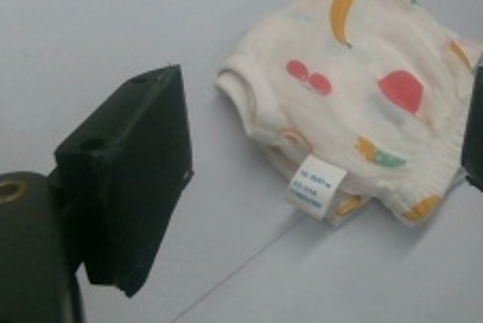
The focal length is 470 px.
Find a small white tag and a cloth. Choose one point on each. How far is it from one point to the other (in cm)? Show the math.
Small white tag: at (315, 180), depth ≈ 21.5 cm
Cloth: at (347, 78), depth ≈ 27.9 cm
Offset across the image ≈ 6.1 cm
Depth offset = 27.9 - 21.5 = 6.4 cm
Total distance = sqrt(offset across the image^2 + depth offset^2) = sqrt(6.1^2 + 6.4^2) = 8.8 cm
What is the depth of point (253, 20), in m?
0.30
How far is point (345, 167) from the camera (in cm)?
22.0
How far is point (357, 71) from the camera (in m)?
0.28
